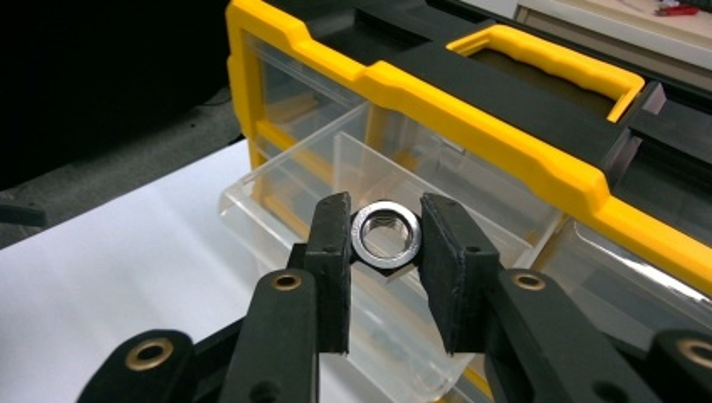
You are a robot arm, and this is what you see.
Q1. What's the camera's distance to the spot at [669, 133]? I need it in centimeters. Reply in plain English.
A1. The distance from the camera to the spot at [669, 133] is 18.5 cm.

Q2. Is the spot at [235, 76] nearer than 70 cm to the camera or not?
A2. Yes.

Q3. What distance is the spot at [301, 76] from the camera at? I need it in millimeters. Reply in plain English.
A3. The camera sees the spot at [301, 76] at a depth of 243 mm.

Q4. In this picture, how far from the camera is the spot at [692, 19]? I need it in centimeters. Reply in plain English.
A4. The estimated depth of the spot at [692, 19] from the camera is 101.4 cm.

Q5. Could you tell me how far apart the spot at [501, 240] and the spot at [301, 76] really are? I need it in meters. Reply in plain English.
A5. From the spot at [501, 240] to the spot at [301, 76] it is 0.164 m.

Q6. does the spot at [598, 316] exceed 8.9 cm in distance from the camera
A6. Yes.

